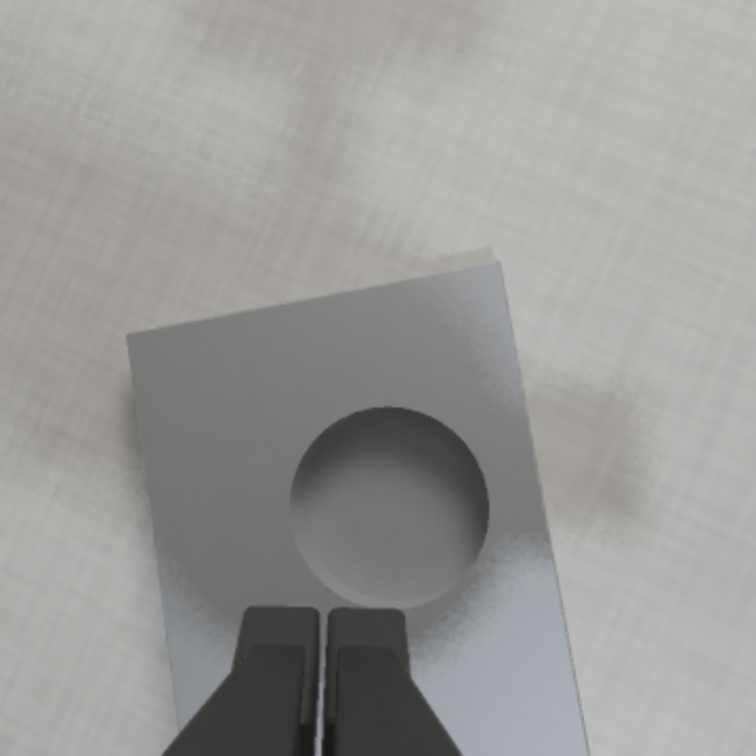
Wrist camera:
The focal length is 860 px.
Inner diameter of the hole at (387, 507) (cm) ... 3.7
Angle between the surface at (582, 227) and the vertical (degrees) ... 90
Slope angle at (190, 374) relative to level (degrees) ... 0
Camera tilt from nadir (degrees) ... 9
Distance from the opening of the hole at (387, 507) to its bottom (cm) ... 0.9
